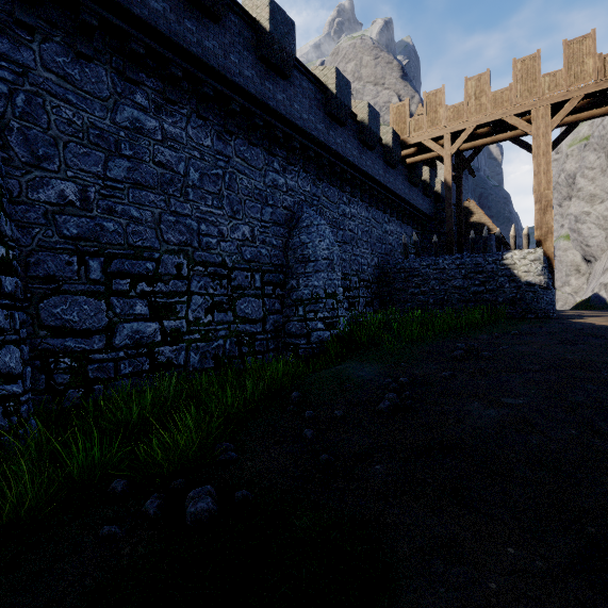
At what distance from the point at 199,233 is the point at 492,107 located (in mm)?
16124

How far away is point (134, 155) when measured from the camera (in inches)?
308

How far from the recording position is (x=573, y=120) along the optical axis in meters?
17.0

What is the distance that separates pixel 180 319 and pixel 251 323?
2.65 meters

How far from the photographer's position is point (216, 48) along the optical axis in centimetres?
917

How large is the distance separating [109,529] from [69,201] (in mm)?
6083

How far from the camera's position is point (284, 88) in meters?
11.6

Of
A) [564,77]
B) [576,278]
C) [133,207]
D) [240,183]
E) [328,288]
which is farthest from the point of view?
[576,278]

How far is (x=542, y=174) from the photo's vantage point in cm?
1558

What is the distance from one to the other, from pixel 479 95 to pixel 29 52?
18541 mm

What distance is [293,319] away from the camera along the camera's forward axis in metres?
12.0

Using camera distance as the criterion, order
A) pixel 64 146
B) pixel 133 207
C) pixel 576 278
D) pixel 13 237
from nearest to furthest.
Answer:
pixel 13 237
pixel 64 146
pixel 133 207
pixel 576 278

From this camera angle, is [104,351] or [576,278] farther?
[576,278]

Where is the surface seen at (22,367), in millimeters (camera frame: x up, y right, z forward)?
(-1049, -4661, 5558)

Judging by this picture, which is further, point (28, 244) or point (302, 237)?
point (302, 237)

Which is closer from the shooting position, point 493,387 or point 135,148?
point 493,387

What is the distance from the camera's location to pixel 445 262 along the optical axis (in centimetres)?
1738

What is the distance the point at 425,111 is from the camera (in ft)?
60.4

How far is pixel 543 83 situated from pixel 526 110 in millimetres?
1179

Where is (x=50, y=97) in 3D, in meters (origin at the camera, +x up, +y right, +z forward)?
(4.06, -4.97, 6.44)

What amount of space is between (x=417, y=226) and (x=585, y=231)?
37.0 metres

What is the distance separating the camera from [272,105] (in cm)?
1096

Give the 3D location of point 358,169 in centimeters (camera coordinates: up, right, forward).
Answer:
(644, 257, 1618)
